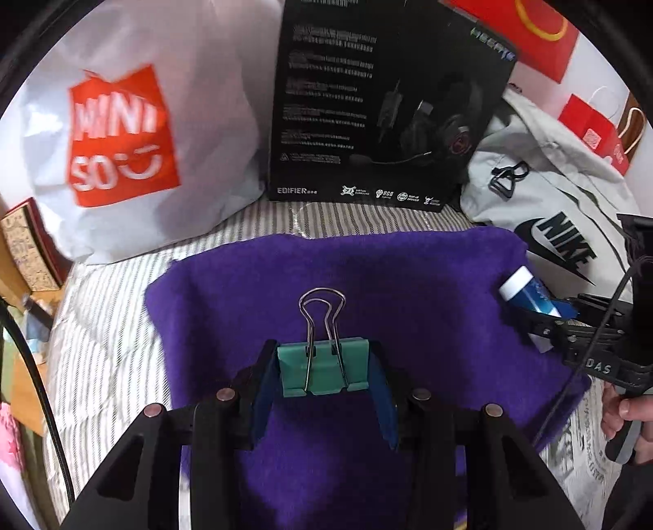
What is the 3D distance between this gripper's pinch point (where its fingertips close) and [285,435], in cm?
6.3

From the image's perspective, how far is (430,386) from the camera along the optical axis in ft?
0.523

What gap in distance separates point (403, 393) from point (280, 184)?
0.217 metres

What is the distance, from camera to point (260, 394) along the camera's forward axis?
0.260 ft

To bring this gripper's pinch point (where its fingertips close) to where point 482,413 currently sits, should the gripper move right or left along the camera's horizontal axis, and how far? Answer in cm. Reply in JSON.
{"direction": "right", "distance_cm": 5.3}

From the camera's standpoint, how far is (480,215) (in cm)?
26.4

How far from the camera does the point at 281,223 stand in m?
0.235

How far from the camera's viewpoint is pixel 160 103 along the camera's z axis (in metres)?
0.079

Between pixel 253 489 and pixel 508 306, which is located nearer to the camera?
pixel 253 489

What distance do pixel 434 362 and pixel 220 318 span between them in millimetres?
159

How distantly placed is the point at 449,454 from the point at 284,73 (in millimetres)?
229

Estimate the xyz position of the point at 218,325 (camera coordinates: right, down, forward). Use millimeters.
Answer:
(-70, 29, 156)

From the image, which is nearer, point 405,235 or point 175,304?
point 175,304

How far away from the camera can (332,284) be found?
0.192 meters

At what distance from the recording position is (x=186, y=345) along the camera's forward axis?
0.420ft

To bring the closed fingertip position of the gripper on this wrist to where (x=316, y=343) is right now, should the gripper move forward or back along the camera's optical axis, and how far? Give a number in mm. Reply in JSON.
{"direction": "back", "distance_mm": 20}

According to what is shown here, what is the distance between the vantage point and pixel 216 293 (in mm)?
159

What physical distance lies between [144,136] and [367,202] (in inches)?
8.91

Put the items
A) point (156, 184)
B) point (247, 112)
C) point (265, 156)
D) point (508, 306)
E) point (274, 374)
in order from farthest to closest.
1. point (265, 156)
2. point (508, 306)
3. point (247, 112)
4. point (156, 184)
5. point (274, 374)

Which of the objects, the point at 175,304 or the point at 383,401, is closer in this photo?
the point at 383,401

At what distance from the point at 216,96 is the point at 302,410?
20.2 cm

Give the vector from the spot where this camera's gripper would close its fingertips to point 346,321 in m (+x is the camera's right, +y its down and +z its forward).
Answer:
(0.018, -0.007, 0.050)

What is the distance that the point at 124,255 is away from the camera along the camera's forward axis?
17.9 cm

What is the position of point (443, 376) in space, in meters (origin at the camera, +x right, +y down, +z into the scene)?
(0.091, 0.071, 0.164)

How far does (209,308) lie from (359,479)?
0.150 meters

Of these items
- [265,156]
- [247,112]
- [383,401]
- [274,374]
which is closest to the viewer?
[383,401]

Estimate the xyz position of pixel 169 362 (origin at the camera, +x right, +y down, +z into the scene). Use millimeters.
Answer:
(-87, 46, 119)
